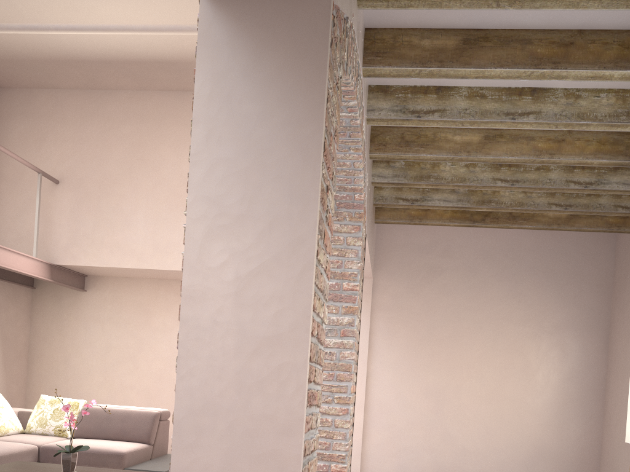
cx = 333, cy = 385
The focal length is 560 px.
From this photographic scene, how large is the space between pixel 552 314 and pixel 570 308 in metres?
0.20

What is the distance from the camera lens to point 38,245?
6.48 m

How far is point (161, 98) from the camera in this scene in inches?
249

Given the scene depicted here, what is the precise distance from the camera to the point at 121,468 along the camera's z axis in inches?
190

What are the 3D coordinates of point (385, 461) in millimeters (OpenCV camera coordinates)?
(565, 838, 6108)

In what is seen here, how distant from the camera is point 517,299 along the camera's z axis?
5.96m

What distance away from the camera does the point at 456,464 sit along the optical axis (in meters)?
6.04

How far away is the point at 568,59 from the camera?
2.70m

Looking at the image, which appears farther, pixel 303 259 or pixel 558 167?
pixel 558 167

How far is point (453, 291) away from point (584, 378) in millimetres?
1653

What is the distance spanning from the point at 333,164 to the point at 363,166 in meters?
1.60

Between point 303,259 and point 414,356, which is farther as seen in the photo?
point 414,356

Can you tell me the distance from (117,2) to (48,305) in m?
3.76

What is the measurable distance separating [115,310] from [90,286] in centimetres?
46

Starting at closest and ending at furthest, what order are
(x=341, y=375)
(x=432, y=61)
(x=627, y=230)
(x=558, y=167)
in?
(x=432, y=61) < (x=341, y=375) < (x=558, y=167) < (x=627, y=230)

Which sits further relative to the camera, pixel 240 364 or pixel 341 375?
pixel 341 375

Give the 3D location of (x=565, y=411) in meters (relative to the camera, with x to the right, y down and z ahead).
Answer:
(2.46, 0.28, 5.92)

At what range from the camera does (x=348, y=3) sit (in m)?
2.01

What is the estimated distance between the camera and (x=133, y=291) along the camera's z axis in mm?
7080

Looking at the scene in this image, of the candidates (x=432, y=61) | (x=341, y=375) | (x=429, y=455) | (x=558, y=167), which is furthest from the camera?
(x=429, y=455)

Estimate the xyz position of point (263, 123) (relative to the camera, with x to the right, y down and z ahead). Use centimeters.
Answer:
(-20, -75, 160)

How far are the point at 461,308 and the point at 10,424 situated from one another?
4.63 meters

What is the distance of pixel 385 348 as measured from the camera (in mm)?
6102
